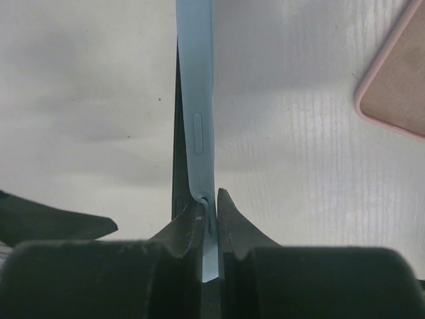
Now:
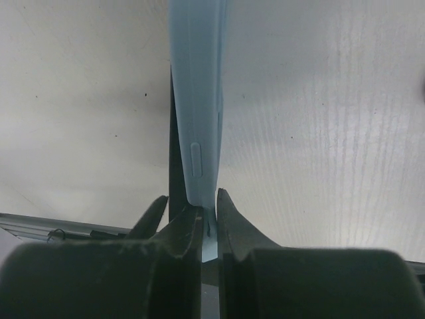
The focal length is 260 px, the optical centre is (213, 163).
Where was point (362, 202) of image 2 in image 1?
[326, 203]
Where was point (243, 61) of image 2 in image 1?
[232, 75]
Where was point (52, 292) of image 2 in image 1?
on the gripper
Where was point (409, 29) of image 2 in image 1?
[336, 56]
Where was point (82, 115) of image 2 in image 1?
[105, 118]
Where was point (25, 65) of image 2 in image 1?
[73, 74]
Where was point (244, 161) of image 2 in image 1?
[230, 162]
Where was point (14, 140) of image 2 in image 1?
[39, 142]
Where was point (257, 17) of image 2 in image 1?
[243, 44]
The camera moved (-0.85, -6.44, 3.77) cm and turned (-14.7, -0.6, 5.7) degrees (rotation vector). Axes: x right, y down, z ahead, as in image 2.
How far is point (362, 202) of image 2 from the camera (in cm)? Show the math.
Match in image 1: (326, 203)
Lens distortion: small
Corrected for the turn = (326, 203) rotated by (14.7, 0.6, -5.7) degrees = (329, 124)
Disparity in y = 124 - 202 = -78 px
Pixels from centre = 124 - 163 = -39 px
Depth = (focal length * move down - pixels from centre * move ahead) / disparity = (260 * (-6.44) - (-39) * 3.77) / (-78) = (-1674.4 - (-147.03)) / (-78) = -1527.37 / (-78) = 19.6 cm
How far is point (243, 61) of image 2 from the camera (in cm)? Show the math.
Match in image 1: (232, 75)
Lens distortion: small
Corrected for the turn = (232, 75) rotated by (14.7, 0.6, -5.7) degrees = (224, -10)
Disparity in y = -10 - 61 = -71 px
Pixels from centre = -10 - 163 = -173 px
Depth = (focal length * move down - pixels from centre * move ahead) / disparity = (260 * (-6.44) - (-173) * 3.77) / (-71) = (-1674.4 - (-652.21)) / (-71) = -1022.19 / (-71) = 14.4 cm
